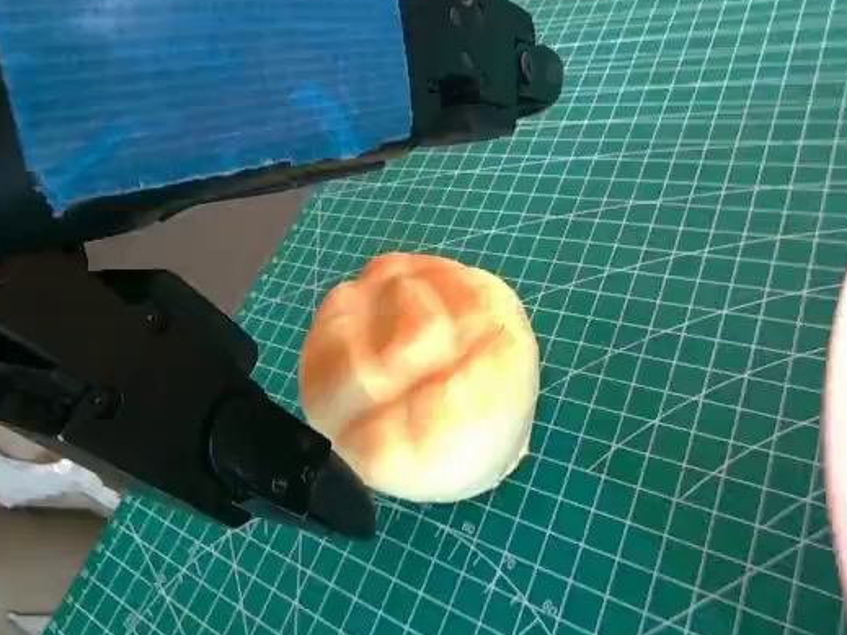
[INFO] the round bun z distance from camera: 0.173m.
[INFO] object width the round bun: 0.069m.
